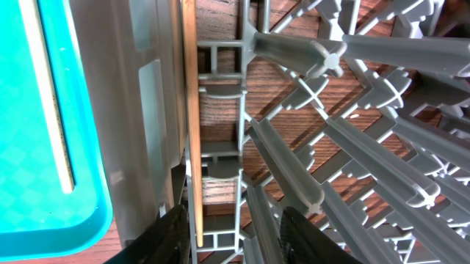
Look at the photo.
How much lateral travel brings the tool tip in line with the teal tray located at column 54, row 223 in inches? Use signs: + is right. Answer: -5.5
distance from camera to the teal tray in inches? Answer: 7.3
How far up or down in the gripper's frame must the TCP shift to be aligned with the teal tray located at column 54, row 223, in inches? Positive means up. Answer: -2.8
